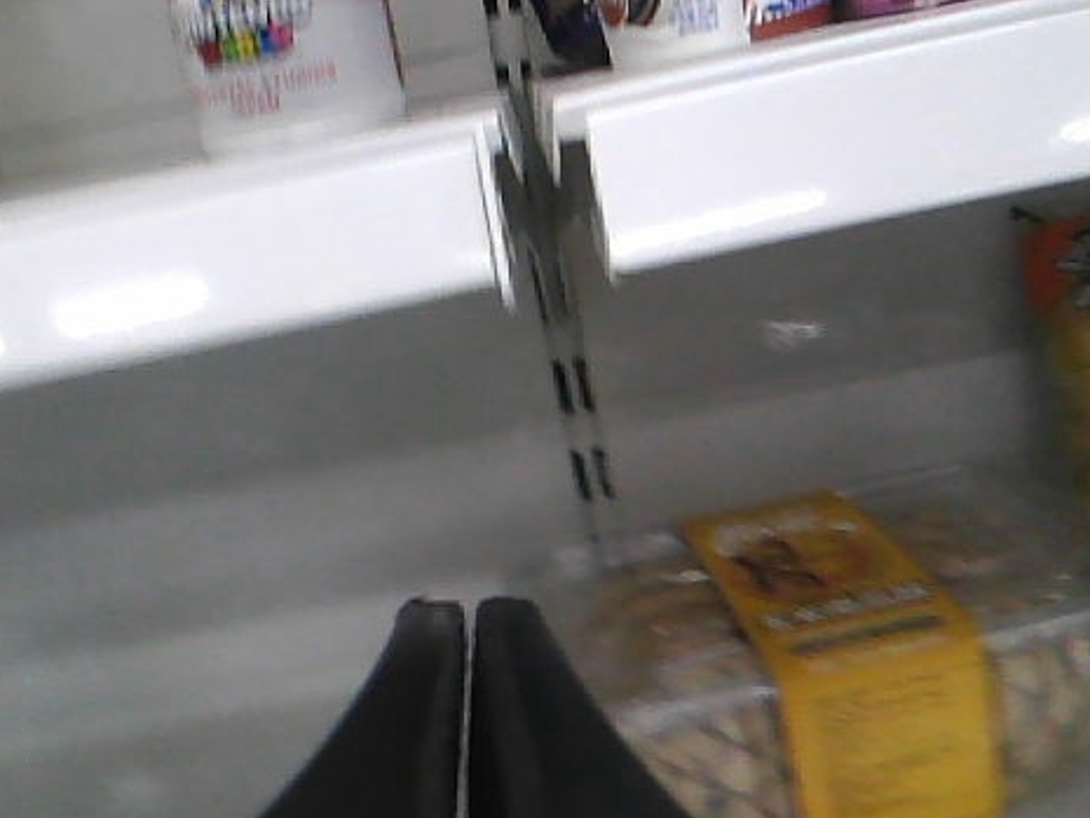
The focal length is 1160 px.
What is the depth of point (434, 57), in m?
0.566
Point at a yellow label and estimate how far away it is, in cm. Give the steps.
Location: (854, 680)
Opposite edges: (780, 695), (974, 619)
Size in pixels = sqrt((974 - 780)**2 + (695 - 619)**2) = 208 px
Physical size ~ 7.4 cm
Distance = focal length * physical size / size in pixels = 1160 * 7.4 / 208 = 41.3 cm
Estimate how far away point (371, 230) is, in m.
0.235
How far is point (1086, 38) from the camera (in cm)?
19.9
